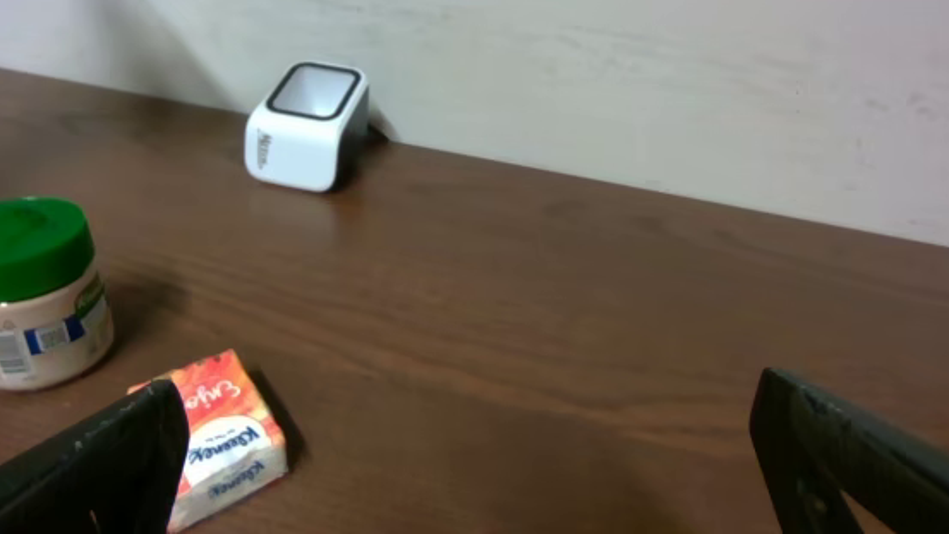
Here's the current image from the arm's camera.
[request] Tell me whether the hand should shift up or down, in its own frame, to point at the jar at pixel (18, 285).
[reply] down
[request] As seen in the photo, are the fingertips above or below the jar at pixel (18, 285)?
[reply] below
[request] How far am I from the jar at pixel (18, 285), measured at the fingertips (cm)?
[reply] 25.9cm
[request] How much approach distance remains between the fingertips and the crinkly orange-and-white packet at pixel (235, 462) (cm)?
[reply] 9.9cm
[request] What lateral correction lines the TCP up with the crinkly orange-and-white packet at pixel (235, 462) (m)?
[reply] left by 0.097m
